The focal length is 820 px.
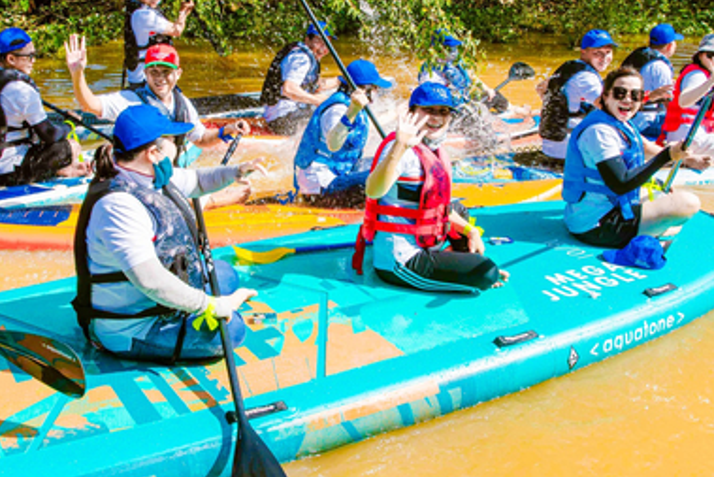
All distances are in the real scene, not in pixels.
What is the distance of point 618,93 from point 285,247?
75.6 inches

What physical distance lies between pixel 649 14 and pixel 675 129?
826 centimetres

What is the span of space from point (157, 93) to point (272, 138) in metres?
2.23

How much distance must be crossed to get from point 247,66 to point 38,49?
10.6 ft

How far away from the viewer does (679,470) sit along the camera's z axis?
11.1 ft

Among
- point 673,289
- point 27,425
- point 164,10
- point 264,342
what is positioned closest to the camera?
point 27,425

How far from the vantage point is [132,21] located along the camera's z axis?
6.78 m

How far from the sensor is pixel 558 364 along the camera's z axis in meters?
3.71

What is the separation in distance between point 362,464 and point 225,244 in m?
1.95

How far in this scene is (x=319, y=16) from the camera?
454 inches

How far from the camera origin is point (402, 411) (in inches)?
131

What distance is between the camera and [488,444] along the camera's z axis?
137 inches

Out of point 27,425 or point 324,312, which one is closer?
point 27,425

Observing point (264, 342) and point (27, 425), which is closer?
point (27, 425)

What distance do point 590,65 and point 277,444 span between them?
161 inches

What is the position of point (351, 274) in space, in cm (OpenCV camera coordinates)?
(-3, 17, 412)

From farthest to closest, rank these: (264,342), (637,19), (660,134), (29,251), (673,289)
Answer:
(637,19)
(660,134)
(29,251)
(673,289)
(264,342)

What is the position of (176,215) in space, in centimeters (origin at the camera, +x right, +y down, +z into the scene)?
(-70, -9, 312)

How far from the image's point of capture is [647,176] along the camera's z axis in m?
4.10

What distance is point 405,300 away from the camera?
3.86 meters

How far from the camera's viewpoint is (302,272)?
4.16m

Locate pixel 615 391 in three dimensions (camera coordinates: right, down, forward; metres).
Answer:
(1.19, 0.69, 3.87)

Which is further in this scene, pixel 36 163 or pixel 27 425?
pixel 36 163
